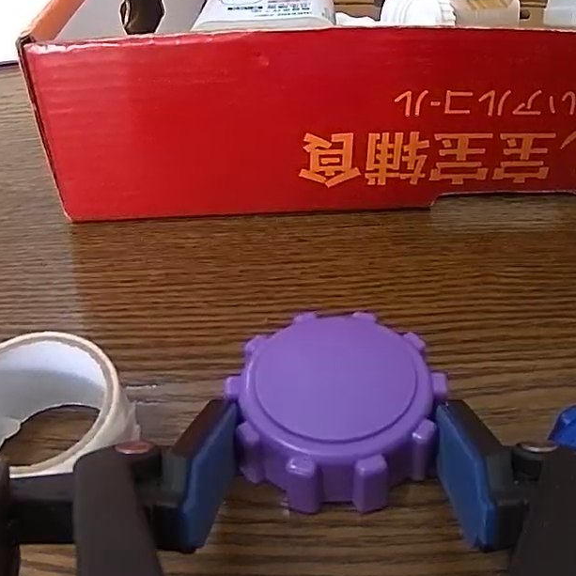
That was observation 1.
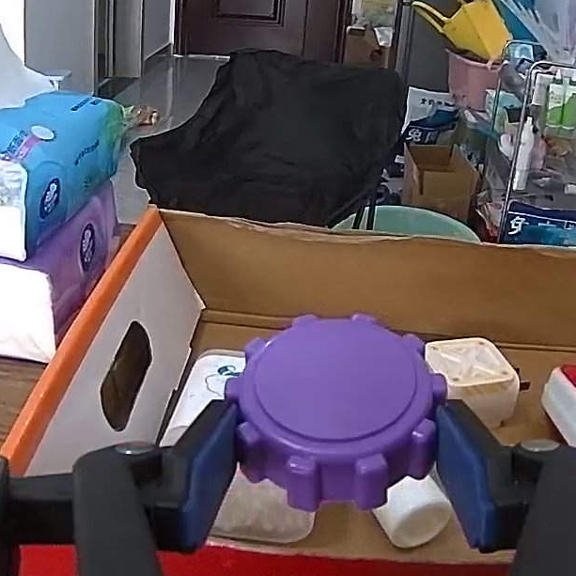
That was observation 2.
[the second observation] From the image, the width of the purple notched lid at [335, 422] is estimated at 4 centimeters.
